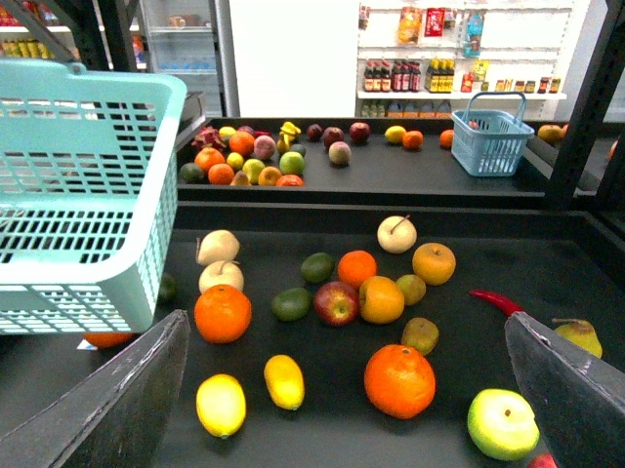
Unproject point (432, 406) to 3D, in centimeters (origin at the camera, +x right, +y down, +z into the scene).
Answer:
(17.5, 24.6, 56.7)

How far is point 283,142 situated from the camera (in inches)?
68.51

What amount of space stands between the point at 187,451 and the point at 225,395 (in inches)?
3.37

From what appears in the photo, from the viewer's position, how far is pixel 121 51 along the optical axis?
111.8 cm

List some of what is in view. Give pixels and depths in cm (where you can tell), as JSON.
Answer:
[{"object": "green apple", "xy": [502, 423]}, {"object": "shelf", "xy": [459, 328], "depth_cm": 70.9}, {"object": "longer yellow fruit", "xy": [284, 380], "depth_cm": 56.2}, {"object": "lemon", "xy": [220, 404], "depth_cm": 52.0}, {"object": "small blue basket", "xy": [490, 141], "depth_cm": 134.3}, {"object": "red chili", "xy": [496, 300], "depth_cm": 75.8}]

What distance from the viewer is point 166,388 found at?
0.088 metres

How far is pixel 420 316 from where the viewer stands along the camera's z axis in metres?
0.731

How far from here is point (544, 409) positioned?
0.282ft

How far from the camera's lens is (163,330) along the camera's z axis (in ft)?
0.290

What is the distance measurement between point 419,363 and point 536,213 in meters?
0.606

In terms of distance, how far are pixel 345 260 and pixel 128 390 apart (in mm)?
720

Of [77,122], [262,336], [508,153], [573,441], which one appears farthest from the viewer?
[508,153]

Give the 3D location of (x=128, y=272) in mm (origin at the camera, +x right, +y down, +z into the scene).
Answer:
(-151, 28, 317)

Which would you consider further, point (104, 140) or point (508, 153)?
point (508, 153)

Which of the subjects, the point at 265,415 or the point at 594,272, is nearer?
the point at 265,415

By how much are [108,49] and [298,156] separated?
0.697 m

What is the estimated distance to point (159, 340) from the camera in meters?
0.085

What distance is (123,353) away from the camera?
0.260ft
